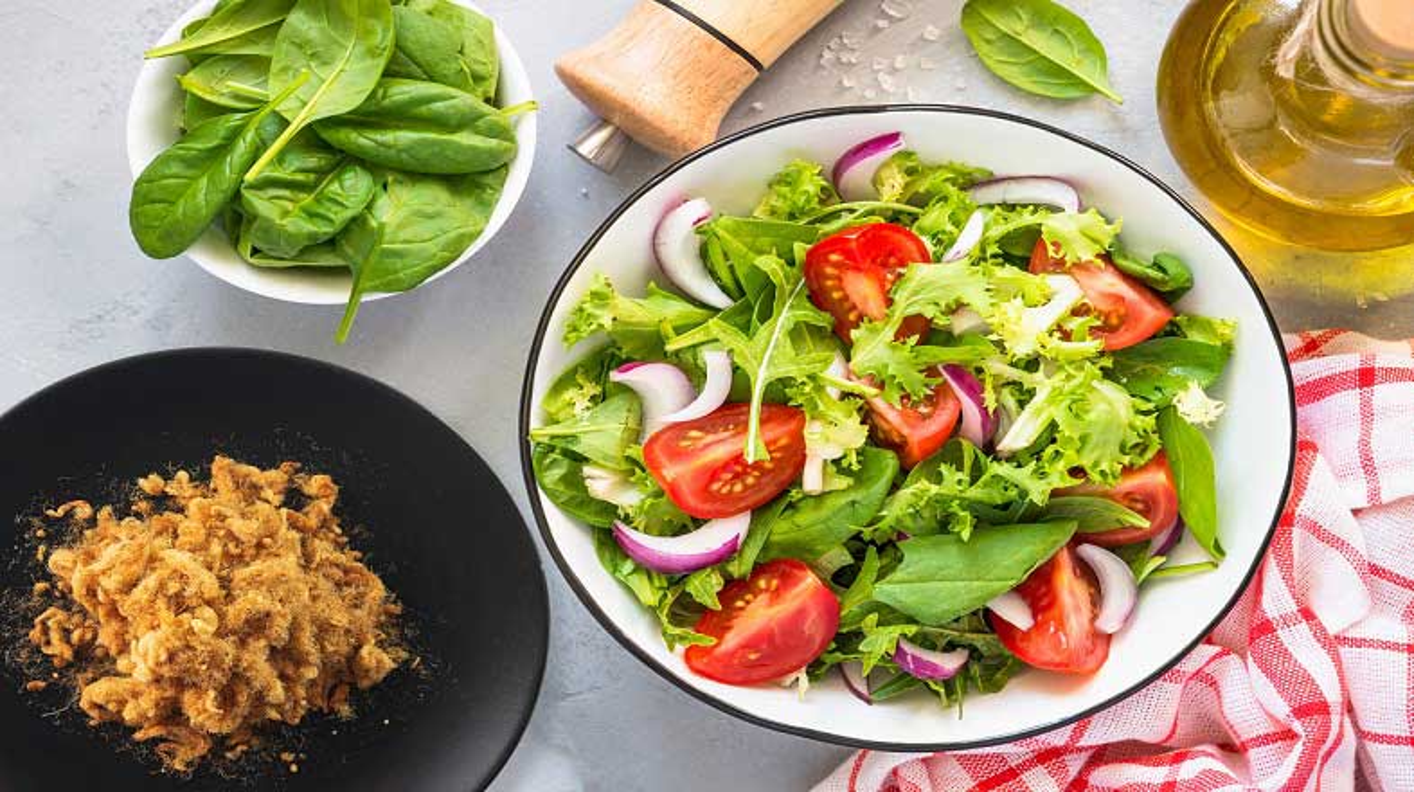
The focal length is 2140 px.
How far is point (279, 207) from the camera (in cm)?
70.1
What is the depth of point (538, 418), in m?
0.696
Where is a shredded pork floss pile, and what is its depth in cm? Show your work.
Pixel: (214, 609)
Endpoints: (35, 623), (391, 598)
Size in pixels = √((391 − 35)² + (623 − 598)²) = 357 px
Physical size ≈ 12.2 cm
Depth = focal length × physical size ÷ size in pixels = 2140 × 12.2 ÷ 357 = 73.1 cm
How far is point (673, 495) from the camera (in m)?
0.675
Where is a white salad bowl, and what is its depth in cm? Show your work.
Pixel: (1146, 231)
Endpoints: (542, 317), (1281, 501)
Size in pixels = √((1281 − 542)² + (501 − 317)²) = 762 px
Physical size ≈ 24.8 cm
Depth = focal length × physical size ÷ size in pixels = 2140 × 24.8 ÷ 762 = 69.6 cm
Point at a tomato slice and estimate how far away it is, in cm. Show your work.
Pixel: (724, 461)
Endpoints: (650, 472), (805, 443)
Size in pixels = √((805 − 650)² + (472 − 443)²) = 158 px
Physical size ≈ 5.0 cm
Depth = focal length × physical size ÷ size in pixels = 2140 × 5.0 ÷ 158 = 67.7 cm
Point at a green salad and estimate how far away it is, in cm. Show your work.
Pixel: (891, 427)
Endpoints: (529, 438), (1220, 411)
Size in pixels = √((1220 − 529)² + (438 − 411)²) = 692 px
Physical size ≈ 22.2 cm
Depth = focal length × physical size ÷ size in pixels = 2140 × 22.2 ÷ 692 = 68.7 cm
